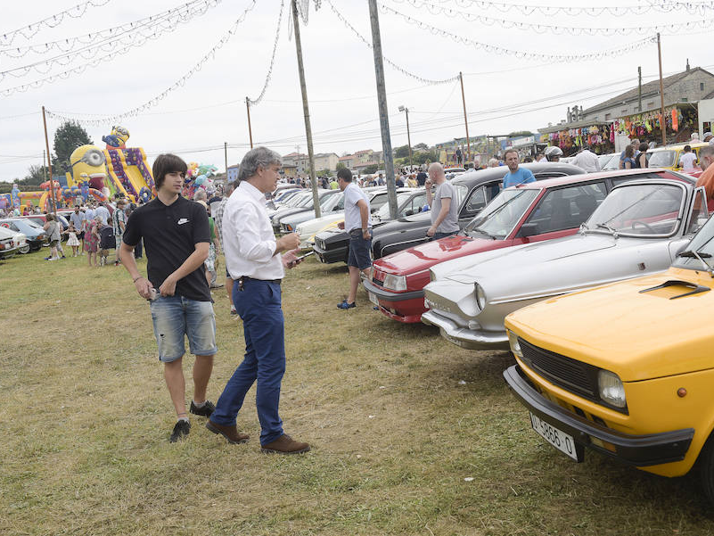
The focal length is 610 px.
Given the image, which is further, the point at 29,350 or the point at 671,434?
the point at 29,350

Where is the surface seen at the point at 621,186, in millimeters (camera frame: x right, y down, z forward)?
(2483, -761, 5674)

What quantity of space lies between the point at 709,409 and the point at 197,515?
9.29ft

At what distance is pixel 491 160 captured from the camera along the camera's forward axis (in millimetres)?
15463

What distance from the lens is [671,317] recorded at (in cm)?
279

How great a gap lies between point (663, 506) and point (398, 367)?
3.25 metres

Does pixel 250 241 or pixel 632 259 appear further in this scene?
pixel 632 259

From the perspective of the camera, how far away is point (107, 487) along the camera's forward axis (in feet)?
13.8

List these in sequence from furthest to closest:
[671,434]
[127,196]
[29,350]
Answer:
1. [127,196]
2. [29,350]
3. [671,434]

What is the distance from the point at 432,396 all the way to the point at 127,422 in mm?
2724

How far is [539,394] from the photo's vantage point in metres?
3.34

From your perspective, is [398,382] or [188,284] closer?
[188,284]

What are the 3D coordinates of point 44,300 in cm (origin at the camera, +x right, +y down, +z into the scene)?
(-699, 74, 1388)

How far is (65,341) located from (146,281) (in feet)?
18.8

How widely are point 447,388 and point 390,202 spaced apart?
7.10m

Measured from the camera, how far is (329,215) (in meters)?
15.8

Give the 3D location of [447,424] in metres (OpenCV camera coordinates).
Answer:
(0.67, 1.16, 4.53)

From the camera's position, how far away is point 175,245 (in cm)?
468

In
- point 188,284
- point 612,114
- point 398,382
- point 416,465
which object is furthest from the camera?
point 612,114

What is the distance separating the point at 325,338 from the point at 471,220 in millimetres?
2514

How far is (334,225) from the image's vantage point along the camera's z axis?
12.9 m

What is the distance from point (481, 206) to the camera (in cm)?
906

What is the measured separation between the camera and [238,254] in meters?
4.16
